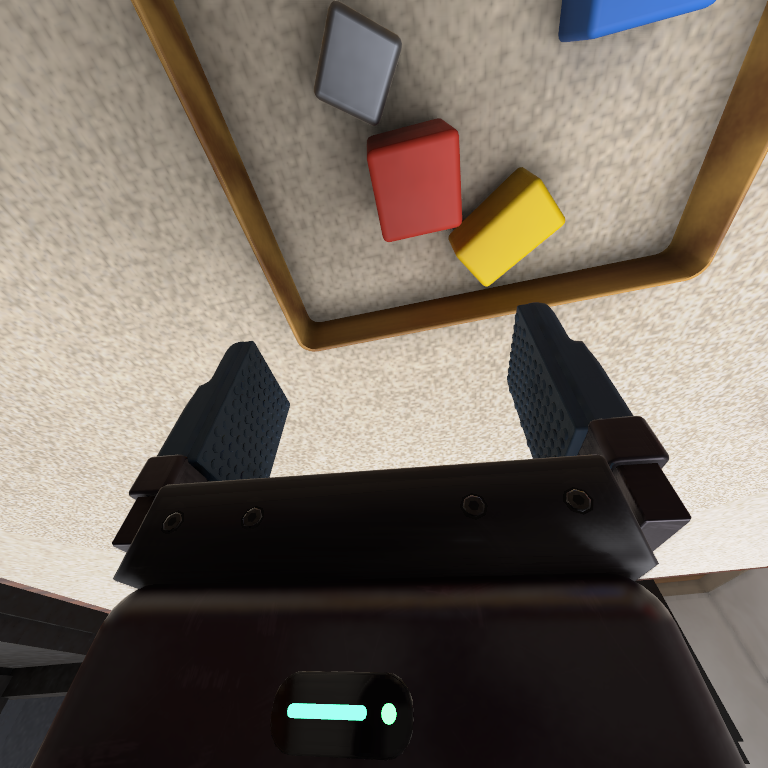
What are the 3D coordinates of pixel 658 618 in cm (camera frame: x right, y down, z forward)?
(3.8, 3.2, 4.5)

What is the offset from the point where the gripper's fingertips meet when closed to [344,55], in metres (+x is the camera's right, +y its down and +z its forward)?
(-0.016, -0.112, -0.010)

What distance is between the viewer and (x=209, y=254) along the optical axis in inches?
7.69

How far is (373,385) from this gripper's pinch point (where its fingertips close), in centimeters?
14.6

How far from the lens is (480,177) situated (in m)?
0.173

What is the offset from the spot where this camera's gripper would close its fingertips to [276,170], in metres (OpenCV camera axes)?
(-0.056, -0.100, 0.036)

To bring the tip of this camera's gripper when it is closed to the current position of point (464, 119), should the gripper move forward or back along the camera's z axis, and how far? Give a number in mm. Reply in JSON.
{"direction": "forward", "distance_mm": 25}

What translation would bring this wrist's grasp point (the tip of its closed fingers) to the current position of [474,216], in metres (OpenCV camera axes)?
(0.048, -0.083, 0.049)

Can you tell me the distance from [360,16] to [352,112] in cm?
2.6

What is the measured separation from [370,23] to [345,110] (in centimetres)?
2.6

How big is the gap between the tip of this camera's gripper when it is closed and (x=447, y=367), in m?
0.143

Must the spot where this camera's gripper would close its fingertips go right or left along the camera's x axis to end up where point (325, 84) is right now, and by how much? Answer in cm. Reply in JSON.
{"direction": "left", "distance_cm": 2.4}

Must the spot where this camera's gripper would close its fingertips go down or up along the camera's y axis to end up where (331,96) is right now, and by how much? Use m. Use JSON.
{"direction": "up", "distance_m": 0.104}

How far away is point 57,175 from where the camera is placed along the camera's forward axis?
0.165 m

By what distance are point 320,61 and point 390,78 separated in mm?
27

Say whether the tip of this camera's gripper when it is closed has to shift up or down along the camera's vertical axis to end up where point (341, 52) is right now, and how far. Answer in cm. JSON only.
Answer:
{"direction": "up", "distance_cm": 11.3}

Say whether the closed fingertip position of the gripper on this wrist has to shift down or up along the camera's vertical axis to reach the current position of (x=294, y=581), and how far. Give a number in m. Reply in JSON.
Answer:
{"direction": "down", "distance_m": 0.044}

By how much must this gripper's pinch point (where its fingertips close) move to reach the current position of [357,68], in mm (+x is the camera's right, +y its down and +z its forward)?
(-11, -110, -7)

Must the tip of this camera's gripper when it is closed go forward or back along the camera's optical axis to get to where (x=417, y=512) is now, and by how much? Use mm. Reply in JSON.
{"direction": "back", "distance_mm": 70}

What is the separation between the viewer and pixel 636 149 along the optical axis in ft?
0.549
